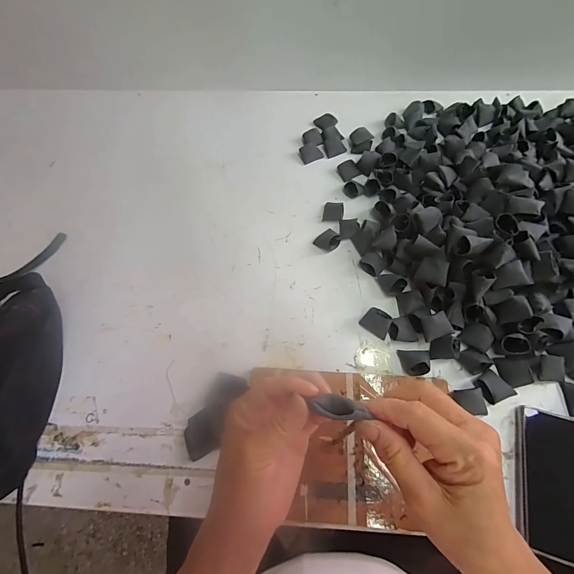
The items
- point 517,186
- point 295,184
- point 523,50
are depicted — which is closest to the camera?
point 517,186

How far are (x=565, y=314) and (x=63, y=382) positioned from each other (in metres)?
0.757

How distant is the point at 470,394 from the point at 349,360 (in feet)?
0.543

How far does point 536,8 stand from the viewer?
2.414 ft

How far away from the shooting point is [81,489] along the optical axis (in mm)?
423

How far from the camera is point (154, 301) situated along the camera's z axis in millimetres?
542

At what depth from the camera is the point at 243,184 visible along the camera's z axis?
0.682 m

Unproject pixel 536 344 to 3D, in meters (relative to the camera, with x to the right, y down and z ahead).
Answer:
(0.345, 0.080, 0.456)

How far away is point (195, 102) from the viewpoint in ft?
2.650

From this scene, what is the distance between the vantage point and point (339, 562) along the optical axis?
38.0cm

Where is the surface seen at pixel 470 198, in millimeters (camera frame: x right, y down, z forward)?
(321, -156, 576)

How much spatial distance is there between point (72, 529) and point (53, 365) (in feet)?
3.210

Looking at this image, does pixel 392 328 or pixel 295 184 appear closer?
pixel 392 328

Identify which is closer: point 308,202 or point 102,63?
point 308,202

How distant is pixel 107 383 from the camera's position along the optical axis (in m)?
0.485

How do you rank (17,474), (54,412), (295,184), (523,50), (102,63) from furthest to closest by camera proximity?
(102,63) > (523,50) > (295,184) > (54,412) > (17,474)

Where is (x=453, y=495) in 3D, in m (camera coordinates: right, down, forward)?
(0.093, 0.117, 0.185)

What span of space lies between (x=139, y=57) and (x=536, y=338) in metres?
1.250

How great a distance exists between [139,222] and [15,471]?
19.60 inches

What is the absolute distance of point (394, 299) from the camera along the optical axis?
1.748ft

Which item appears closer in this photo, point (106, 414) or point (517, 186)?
point (106, 414)

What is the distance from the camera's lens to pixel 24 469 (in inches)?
16.57

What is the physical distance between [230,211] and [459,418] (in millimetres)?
540
